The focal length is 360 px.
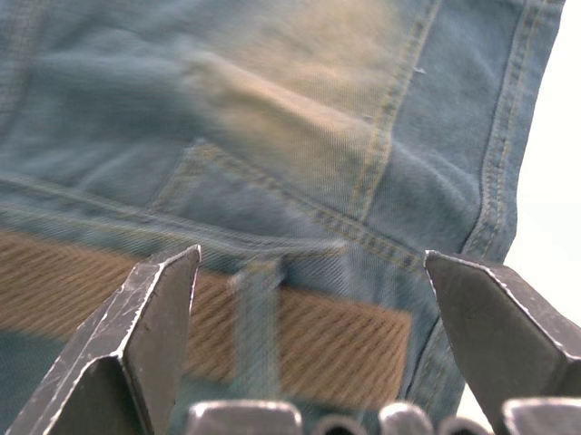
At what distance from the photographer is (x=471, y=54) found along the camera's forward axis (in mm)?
240

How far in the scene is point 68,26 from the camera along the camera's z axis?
203 millimetres

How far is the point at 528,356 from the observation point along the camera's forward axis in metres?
0.066

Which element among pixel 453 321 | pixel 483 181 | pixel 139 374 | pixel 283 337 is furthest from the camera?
pixel 483 181

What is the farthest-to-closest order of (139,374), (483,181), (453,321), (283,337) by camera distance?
(483,181) → (283,337) → (453,321) → (139,374)

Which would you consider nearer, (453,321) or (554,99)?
(453,321)

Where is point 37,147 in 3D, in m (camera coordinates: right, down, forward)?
(-0.131, -0.037, 0.184)

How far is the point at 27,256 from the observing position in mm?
166

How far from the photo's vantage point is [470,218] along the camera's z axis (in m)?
0.203

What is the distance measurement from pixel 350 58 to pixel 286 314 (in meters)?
0.161

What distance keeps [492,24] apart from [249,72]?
0.181 meters

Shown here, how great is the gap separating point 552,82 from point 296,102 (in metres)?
0.181

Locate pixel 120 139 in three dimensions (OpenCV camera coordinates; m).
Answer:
(-0.090, -0.042, 0.189)

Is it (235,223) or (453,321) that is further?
(235,223)

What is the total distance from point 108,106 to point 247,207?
3.74 inches

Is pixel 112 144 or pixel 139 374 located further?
pixel 112 144

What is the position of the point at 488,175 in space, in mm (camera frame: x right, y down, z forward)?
(120, -26, 214)

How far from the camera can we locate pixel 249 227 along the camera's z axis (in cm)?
18.0

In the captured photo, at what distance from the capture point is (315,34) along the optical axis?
226 millimetres

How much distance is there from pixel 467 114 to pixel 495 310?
0.186m

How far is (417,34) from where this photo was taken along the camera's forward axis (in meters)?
0.238

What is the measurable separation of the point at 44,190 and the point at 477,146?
0.802 feet

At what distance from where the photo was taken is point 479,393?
81mm
